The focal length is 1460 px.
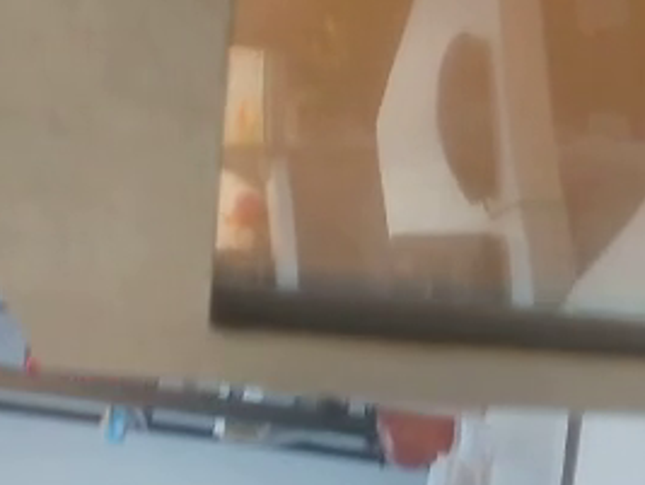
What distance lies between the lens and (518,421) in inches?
43.70

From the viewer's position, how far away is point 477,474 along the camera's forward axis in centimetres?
122.6

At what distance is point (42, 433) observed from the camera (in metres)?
2.845

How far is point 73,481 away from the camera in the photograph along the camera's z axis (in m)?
2.835

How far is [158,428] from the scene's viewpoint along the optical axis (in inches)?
112.37

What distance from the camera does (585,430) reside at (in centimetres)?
90.3

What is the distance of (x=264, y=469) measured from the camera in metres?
2.850

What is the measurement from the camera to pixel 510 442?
1.124 meters

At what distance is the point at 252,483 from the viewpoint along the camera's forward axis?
2849 millimetres
